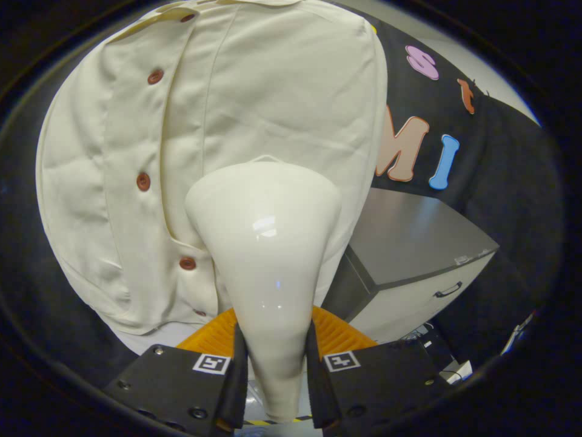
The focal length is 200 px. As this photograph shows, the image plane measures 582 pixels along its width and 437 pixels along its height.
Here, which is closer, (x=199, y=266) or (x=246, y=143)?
(x=246, y=143)

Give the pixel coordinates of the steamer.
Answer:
(265, 242)

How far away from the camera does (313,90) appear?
116 millimetres

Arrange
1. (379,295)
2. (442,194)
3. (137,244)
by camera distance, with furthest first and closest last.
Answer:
(442,194) → (379,295) → (137,244)

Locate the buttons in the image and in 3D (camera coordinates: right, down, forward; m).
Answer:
(144,181), at (-0.109, -0.034, 0.117)

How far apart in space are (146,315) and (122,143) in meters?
0.224

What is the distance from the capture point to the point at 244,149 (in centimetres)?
12.8

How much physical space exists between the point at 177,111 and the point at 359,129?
13.8cm

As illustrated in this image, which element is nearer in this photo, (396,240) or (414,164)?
(396,240)

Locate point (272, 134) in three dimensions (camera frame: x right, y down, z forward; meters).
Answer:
(-0.012, -0.067, 0.127)

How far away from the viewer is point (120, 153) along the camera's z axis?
0.104 m

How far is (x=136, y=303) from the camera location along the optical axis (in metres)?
0.160

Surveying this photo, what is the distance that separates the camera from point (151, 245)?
0.446 ft

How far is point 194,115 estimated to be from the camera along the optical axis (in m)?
0.109

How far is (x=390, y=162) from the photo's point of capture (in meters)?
0.617

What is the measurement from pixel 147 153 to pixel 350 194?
0.163m

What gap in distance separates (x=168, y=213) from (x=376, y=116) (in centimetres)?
19.9

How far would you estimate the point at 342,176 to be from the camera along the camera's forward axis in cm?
15.0

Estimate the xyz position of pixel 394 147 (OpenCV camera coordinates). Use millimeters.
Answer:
(361, -283, 583)

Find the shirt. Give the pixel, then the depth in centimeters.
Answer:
(250, 109), 11.6 centimeters
